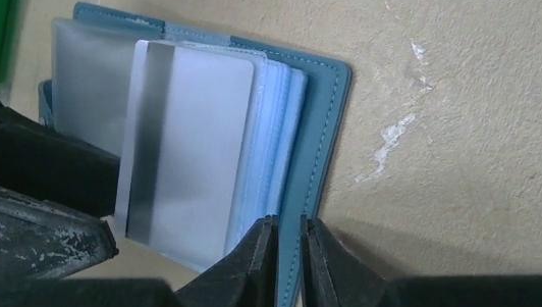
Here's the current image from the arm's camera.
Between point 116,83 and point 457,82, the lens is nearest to point 457,82.
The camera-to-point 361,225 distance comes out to 0.149 m.
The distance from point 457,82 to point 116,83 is 0.147 m.
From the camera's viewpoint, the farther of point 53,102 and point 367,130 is point 53,102.
